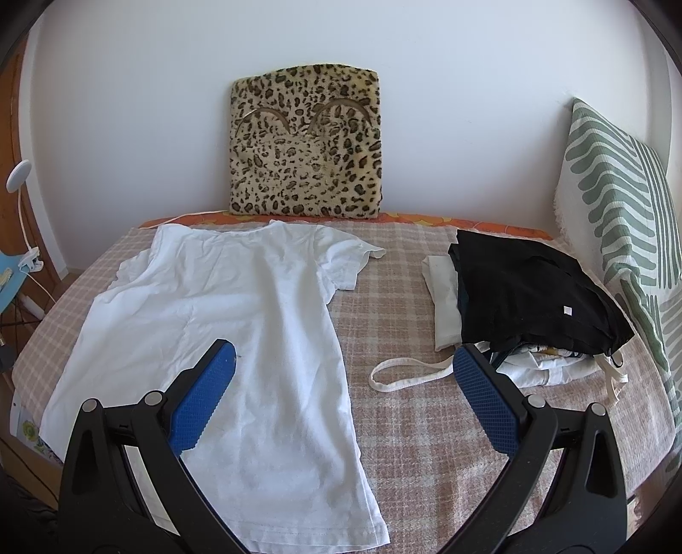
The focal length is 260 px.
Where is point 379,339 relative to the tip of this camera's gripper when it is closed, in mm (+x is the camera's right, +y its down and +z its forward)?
(40, 42, 160)

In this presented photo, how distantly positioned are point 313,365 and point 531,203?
2.336ft

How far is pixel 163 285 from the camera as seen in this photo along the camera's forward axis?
350 millimetres

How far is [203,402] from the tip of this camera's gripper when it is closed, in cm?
7.5

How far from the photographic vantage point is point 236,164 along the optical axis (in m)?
0.56

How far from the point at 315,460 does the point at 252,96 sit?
0.67 m

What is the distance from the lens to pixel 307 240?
1.523 feet

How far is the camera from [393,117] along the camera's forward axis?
0.53 m

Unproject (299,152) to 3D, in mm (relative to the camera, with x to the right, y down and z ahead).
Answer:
(-96, -260, 537)

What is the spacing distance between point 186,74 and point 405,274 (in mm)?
753

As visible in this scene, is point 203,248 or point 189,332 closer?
point 189,332

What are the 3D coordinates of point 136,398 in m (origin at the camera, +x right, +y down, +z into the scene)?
(-0.225, 0.141, 0.195)

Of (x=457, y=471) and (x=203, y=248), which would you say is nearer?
(x=457, y=471)

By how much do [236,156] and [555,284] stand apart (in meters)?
0.66

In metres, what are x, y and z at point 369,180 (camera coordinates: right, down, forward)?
(0.056, -0.189, 0.530)

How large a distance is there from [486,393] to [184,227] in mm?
569

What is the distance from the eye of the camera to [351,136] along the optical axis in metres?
0.50

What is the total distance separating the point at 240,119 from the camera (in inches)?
20.31

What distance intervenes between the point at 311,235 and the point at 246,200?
0.22m

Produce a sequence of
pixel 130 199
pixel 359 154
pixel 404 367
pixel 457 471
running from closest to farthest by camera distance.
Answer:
pixel 457 471, pixel 404 367, pixel 359 154, pixel 130 199

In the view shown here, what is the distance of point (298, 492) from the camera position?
148 mm

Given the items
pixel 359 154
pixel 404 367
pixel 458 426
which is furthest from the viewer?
pixel 359 154

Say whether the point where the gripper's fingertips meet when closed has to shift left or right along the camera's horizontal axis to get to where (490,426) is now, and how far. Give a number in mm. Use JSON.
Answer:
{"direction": "right", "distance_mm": 49}

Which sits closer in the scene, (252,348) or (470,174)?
(252,348)

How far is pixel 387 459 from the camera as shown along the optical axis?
176 mm

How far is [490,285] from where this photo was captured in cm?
26.0

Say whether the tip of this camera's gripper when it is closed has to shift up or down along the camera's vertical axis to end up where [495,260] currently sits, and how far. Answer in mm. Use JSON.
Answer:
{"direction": "up", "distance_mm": 49}
